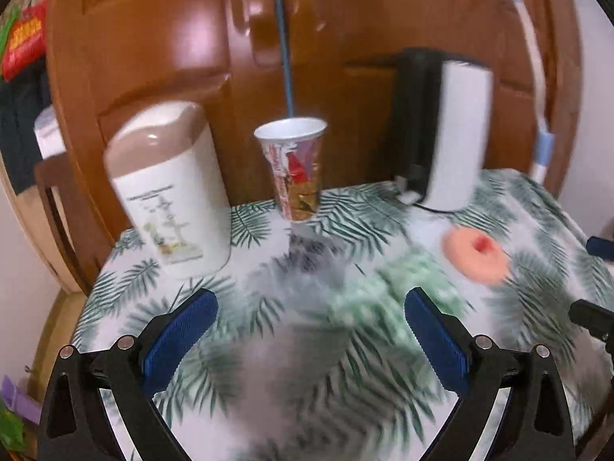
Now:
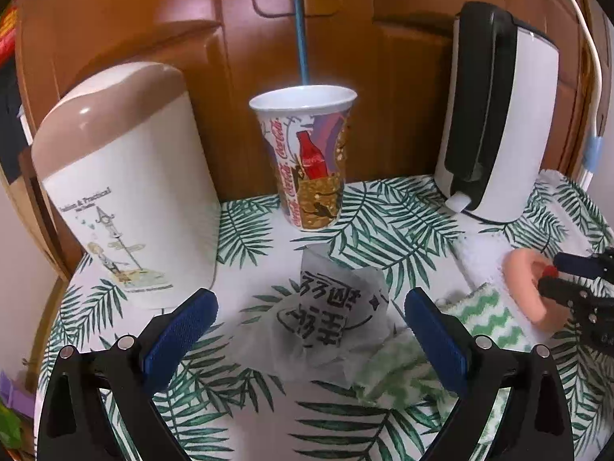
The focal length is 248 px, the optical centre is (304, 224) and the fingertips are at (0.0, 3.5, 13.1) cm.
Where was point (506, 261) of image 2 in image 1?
[446, 238]
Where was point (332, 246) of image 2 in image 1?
[313, 231]
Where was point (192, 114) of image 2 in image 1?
[211, 138]
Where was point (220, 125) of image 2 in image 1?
[231, 146]
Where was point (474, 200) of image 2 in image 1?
[422, 195]
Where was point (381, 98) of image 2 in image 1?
[348, 122]
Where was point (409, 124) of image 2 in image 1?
[371, 140]
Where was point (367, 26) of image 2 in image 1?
[337, 69]
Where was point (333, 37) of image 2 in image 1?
[311, 79]
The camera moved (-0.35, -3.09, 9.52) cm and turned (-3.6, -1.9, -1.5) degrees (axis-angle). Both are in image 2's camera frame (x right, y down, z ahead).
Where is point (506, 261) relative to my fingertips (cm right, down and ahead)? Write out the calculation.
Match in image 1: (446, 238)
Lens distortion: too large to triangulate
Depth by eye ≈ 16.8 cm
Right of the camera ≈ 18.5 cm
Down from the camera ≈ 3.4 cm
Offset = (right, down, depth) - fingertips = (18.5, 3.4, 16.8) - (0.0, 3.5, 13.1) = (18.5, -0.1, 3.7) cm
Between the fingers? no
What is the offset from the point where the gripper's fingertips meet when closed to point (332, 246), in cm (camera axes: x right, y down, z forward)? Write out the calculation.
Match in image 1: (313, 231)
Lens distortion: small
Corrected for the turn = (313, 231) rotated by (3.6, 1.9, 1.5) degrees = (321, 216)
Parallax in y = 216 - 246 = -30 px
Pixels from centre = 216 - 224 = -8 px
Depth = (focal length × move down - pixels from centre × move ahead) / parallax = (248 × (-3.09) - (-8) × 9.52) / (-30) = (-766.32 - (-76.16)) / (-30) = -690.16 / (-30) = 23.0 cm
Right of the camera = (x - centre x) × depth / focal length = (332 - 304) × 23.0 / 248 = 2.6 cm
Down from the camera = (y - centre y) × depth / focal length = (246 - 224) × 23.0 / 248 = 2.0 cm
Offset = (right, down, depth) - fingertips = (2.6, 2.0, 23.0) - (0.0, 3.5, 13.1) = (2.6, -1.5, 9.9) cm
Between the fingers? no
